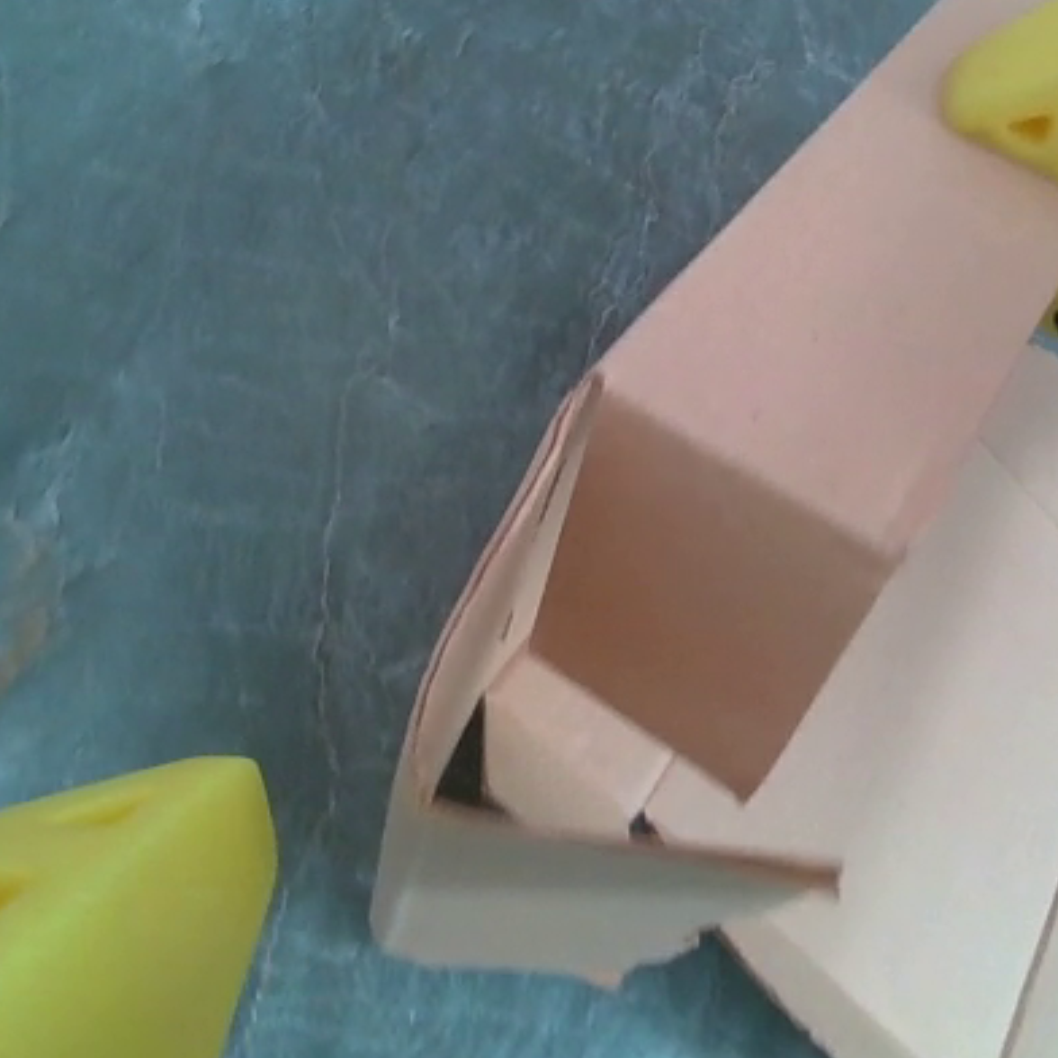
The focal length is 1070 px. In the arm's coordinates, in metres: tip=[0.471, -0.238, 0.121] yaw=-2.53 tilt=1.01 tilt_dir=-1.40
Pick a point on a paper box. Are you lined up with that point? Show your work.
Paper box: at (767, 551)
Spot straight below the gripper: (353, 848)
Error right in the image ≈ 0.012 m
Error up in the image ≈ 0.026 m
Image right, in the arm's axes = (cos(yaw), sin(yaw)) = (cos(-2.53), sin(-2.53)) = (-0.819, -0.574)
Image up, in the arm's axes = (-sin(yaw), cos(yaw)) = (0.574, -0.819)
Move = error right * image right + error up * image up = 0.012 * (-0.819, -0.574) + 0.026 * (0.574, -0.819) = (0.005, -0.028) m
Goal = tip + move = (0.471, -0.238) + (0.005, -0.028) = (0.476, -0.266) m
Length of the move = sqrt(0.005^2 + (-0.028)^2) = 0.028 m
Lined up (within 0.02 m)? 0.028 >= 0.02, so no
